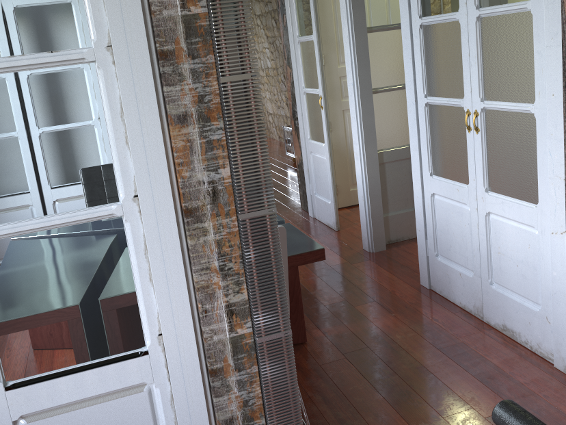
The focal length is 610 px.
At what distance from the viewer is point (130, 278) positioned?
1768 mm

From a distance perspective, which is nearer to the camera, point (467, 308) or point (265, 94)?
point (467, 308)

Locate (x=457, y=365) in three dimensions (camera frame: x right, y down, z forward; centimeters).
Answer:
(82, 72, 291)

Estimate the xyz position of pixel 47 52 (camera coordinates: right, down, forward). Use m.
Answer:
(-0.62, -0.42, 1.56)

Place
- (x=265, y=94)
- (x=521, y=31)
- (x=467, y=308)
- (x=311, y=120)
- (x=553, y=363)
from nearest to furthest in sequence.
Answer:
(x=521, y=31) < (x=553, y=363) < (x=467, y=308) < (x=311, y=120) < (x=265, y=94)

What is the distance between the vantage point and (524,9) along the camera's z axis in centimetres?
251

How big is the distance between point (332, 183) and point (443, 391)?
250cm

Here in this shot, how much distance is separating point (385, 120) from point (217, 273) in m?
2.90

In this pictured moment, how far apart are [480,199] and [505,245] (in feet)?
0.85

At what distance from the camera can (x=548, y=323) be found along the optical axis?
2.79 m

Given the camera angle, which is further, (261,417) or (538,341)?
(538,341)

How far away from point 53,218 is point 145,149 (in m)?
0.31

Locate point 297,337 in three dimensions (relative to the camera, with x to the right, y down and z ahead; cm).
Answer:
(8, 66, 327)

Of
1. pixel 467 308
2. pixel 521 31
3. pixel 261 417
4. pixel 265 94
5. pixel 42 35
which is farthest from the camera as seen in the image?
pixel 265 94

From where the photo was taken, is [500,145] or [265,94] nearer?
[500,145]

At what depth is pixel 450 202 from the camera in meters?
3.37

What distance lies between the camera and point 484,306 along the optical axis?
3242mm

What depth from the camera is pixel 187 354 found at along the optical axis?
1848 millimetres

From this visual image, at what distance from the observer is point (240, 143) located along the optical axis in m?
1.72

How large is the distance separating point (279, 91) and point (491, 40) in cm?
718

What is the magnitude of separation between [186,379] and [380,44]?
10.2 feet

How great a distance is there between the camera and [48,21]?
1.55m

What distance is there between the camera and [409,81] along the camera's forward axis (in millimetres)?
3469
